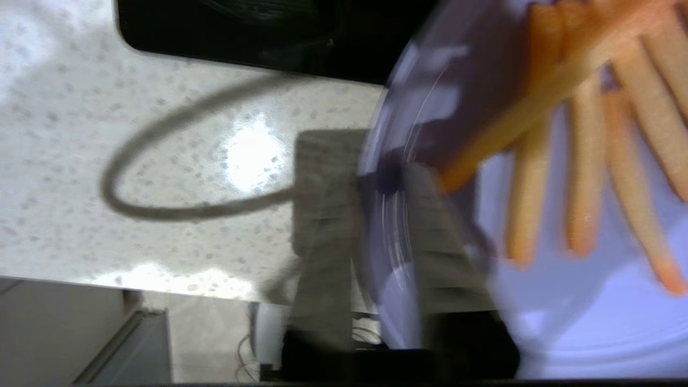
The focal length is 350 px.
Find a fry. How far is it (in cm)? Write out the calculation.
Pixel: (629, 181)
Opposite edges: (619, 202), (650, 192)
Size in the image = sqrt((650 - 619)**2 + (202 - 192)**2) = 33 px
Real size ~ 1.2 cm
Distance from the camera = focal length * real size / size in the image = 350 * 1.2 / 33 = 12.7 cm
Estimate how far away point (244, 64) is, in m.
0.124
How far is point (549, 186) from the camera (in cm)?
14.0
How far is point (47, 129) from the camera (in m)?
0.134
